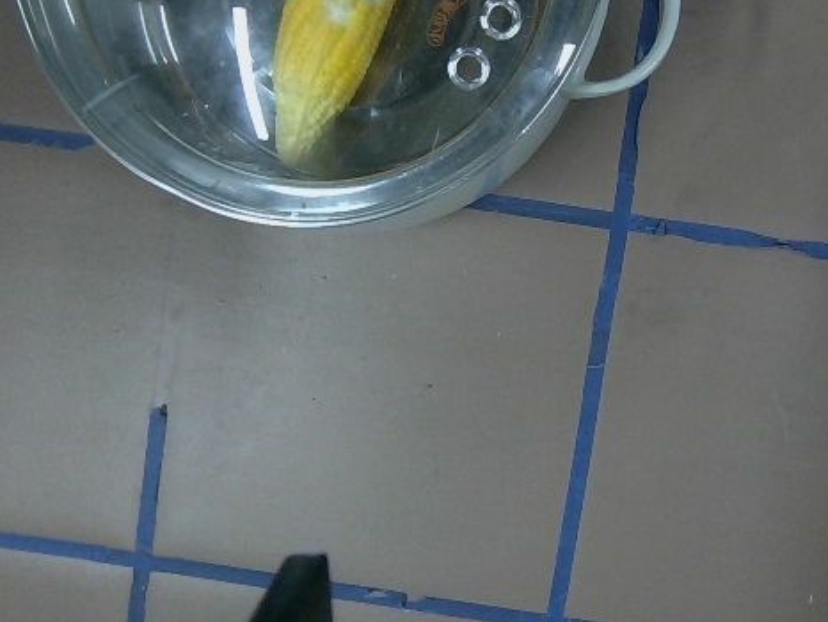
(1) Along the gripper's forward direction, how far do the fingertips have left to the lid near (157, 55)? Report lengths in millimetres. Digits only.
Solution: 244
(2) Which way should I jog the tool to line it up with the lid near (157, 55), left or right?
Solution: left
